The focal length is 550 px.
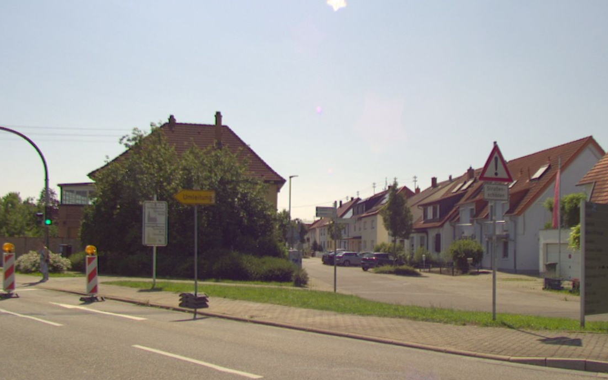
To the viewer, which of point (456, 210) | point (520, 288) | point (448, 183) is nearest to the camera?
point (520, 288)

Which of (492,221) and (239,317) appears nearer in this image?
(239,317)

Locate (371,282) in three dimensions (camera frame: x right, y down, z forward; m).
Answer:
(4.07, 5.42, 32.71)

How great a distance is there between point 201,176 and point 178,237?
350 cm

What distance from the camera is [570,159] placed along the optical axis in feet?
129

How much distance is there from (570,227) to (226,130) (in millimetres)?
28406

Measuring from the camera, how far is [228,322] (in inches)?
479

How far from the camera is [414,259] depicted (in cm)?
5115

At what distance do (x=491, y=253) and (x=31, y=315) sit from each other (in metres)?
36.8

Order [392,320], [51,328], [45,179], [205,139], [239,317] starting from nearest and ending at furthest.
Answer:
[51,328], [392,320], [239,317], [45,179], [205,139]

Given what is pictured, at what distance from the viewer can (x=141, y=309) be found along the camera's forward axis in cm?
1476

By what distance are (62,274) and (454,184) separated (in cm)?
4440

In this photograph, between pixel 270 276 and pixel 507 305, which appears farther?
pixel 270 276

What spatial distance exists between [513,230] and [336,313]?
30.5 meters

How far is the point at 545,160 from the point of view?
43761 mm

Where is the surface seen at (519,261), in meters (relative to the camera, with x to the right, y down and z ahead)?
(15.48, 4.95, 38.50)

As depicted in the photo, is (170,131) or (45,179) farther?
(170,131)

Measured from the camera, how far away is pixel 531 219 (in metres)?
38.9

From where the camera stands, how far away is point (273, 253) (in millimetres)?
31473

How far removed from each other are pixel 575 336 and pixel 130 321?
8.65 metres

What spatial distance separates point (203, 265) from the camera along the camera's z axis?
28071 mm

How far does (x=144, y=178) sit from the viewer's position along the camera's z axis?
34.3 metres

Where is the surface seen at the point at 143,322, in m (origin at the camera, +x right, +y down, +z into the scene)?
(-3.34, 2.69, 11.57)
